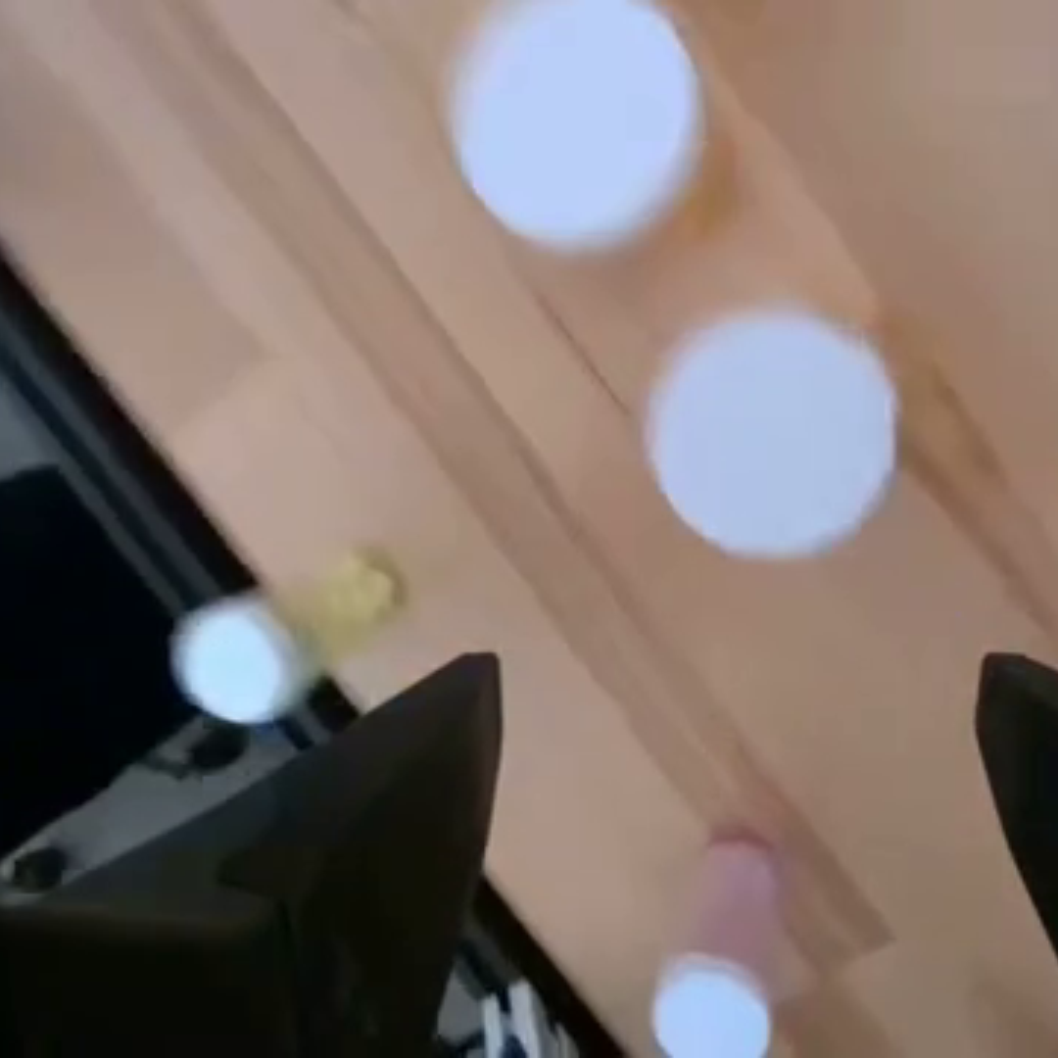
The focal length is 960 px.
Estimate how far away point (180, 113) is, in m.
0.251
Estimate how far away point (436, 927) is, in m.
0.080
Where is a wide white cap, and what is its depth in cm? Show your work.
Location: (577, 101)
Edge pixels: (454, 126), (703, 126)
Size in pixels = 703 - 454 = 249 px
Real size: about 4.5 cm
Distance from the camera = focal length * real size / size in pixels = 960 * 4.5 / 249 = 17.3 cm
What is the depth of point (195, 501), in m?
0.279
